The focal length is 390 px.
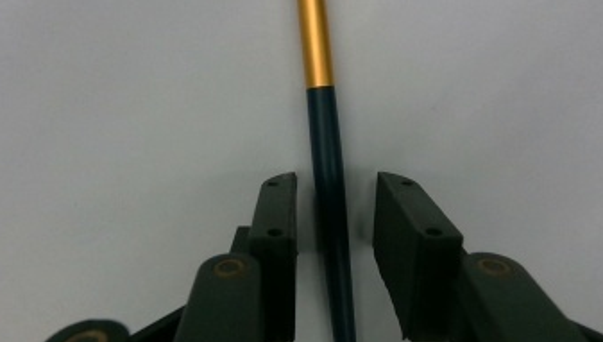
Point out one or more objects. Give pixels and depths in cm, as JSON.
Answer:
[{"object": "dark handle", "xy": [326, 144], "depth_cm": 11.0}]

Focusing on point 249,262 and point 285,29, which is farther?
point 285,29

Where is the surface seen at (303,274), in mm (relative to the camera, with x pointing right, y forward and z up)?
(1, 114, -31)

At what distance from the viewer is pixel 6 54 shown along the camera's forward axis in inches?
4.44

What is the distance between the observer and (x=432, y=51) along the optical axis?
11.1 centimetres

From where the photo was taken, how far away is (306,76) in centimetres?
11.0

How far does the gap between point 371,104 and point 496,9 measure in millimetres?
44

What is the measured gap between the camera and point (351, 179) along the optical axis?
116mm

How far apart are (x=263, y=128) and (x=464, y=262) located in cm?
6.8

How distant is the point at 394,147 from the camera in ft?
0.38

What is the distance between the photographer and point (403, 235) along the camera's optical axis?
7.7 cm

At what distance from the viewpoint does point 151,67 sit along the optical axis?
0.11 meters

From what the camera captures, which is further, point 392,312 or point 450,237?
point 392,312

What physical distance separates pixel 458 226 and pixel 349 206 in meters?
0.03

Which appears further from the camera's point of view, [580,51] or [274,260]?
[580,51]

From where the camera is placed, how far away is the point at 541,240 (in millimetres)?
118

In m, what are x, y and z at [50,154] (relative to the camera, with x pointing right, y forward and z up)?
(-0.075, 0.116, 0.005)

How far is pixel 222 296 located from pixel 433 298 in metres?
0.04
